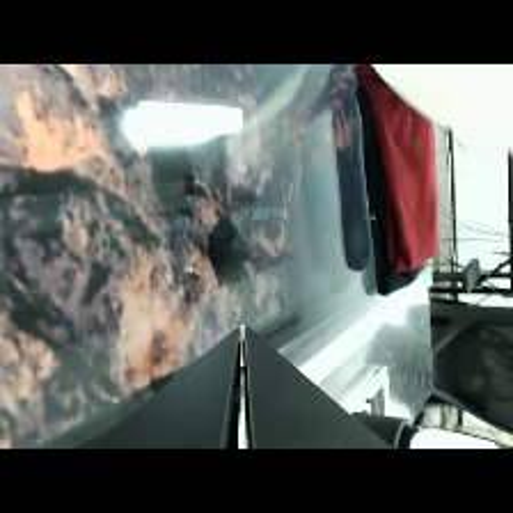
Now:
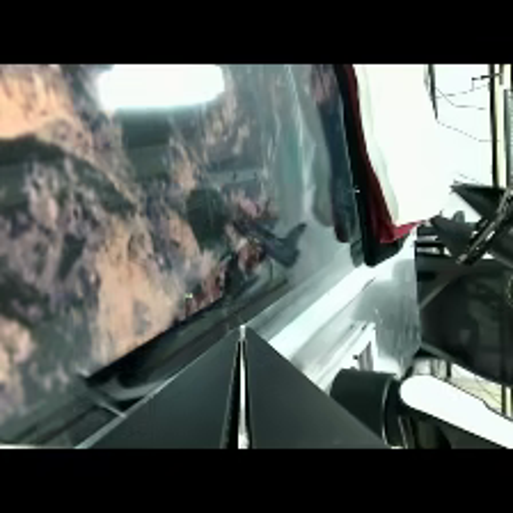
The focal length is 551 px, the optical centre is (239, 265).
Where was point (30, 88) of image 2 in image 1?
[71, 127]
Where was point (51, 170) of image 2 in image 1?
[84, 202]
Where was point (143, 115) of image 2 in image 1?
[172, 155]
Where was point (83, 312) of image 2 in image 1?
[105, 337]
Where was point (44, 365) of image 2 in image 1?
[65, 384]
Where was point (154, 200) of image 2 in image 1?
[178, 234]
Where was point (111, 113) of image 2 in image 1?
[143, 152]
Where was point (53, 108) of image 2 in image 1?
[90, 146]
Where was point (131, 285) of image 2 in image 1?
[151, 313]
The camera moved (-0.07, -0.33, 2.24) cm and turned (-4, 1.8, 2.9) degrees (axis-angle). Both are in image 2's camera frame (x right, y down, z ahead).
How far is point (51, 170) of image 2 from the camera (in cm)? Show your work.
In image 1: (84, 202)
Lens distortion: small
Corrected for the turn = (84, 202) rotated by (4, -1.8, -2.9) degrees = (59, 170)
Disparity in x = 59 - 51 = 8 px, too small to triangulate
Depth by eye ≈ 40.9 cm
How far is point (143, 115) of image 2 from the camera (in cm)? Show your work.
In image 1: (172, 155)
Lens distortion: small
Corrected for the turn = (172, 155) rotated by (4, -1.8, -2.9) degrees = (147, 118)
Disparity in x = 147 - 143 = 4 px, too small to triangulate
Depth by eye ≈ 49.1 cm
